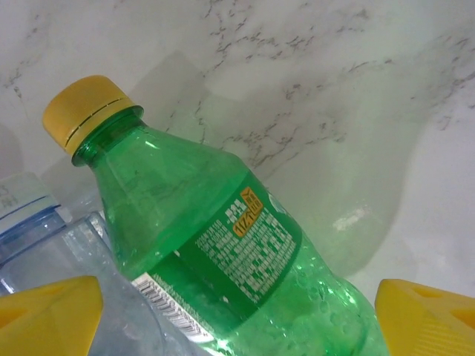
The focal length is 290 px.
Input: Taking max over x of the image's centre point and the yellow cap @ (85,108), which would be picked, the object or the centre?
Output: The centre.
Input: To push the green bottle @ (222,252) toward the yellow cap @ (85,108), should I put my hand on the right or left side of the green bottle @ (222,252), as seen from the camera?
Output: Right.
